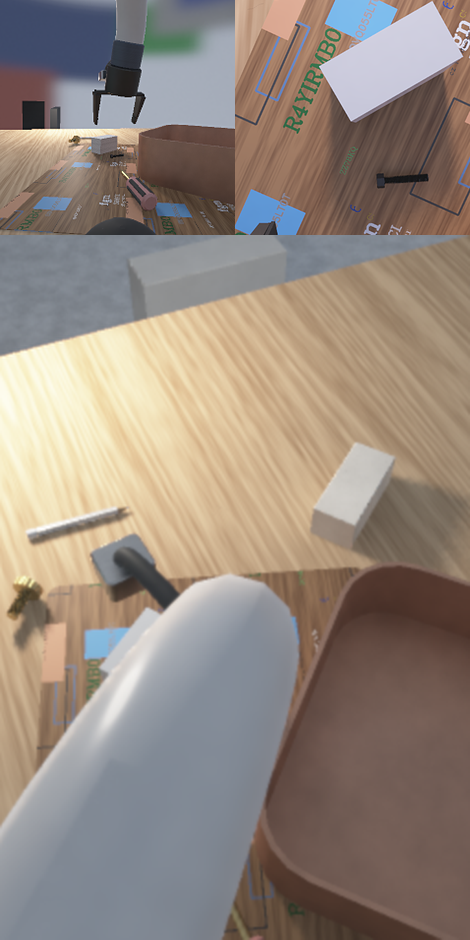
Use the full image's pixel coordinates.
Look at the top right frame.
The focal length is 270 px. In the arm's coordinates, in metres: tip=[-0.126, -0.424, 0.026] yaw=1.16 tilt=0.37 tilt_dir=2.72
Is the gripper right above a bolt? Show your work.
Bolt: at (399, 179)
Going straight down, the gripper lands at: (388, 185)
Gap right in the picture ≈ 0.007 m
Gap up in the picture ≈ 0.005 m
Picture right, in the arm's axes = (cos(yaw), sin(yaw)) = (cos(1.16), sin(1.16)) = (0.399, 0.917)
Picture up, in the arm's axes = (-sin(yaw), cos(yaw)) = (-0.917, 0.399)
Move = gap right × picture right + gap up × picture up = 0.007 × (0.399, 0.917) + 0.005 × (-0.917, 0.399) = (-0.002, 0.008) m
Goal = tip + move = (-0.126, -0.424) + (-0.002, 0.008) = (-0.128, -0.416) m
Distance to move = √((-0.002)² + 0.008²) = 0.008 m
Lined up (within 0.02 m)? 0.008 < 0.02, so yes
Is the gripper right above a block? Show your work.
Block: at (392, 62)
Going straight down, the gripper lands at: (388, 185)
Gap right in the picture ≈ 0.001 m
Gap up in the picture ≈ 0.080 m
Picture right, in the arm's axes = (cos(yaw), sin(yaw)) = (cos(1.16), sin(1.16)) = (0.399, 0.917)
Picture up, in the arm's axes = (-sin(yaw), cos(yaw)) = (-0.917, 0.399)
Move = gap right × picture right + gap up × picture up = 0.001 × (0.399, 0.917) + 0.080 × (-0.917, 0.399) = (-0.073, 0.033) m
Goal = tip + move = (-0.126, -0.424) + (-0.073, 0.033) = (-0.199, -0.391) m
Distance to move = √((-0.073)² + 0.033²) = 0.080 m
Lined up (within 0.02 m)? 0.080 ≥ 0.02, so no
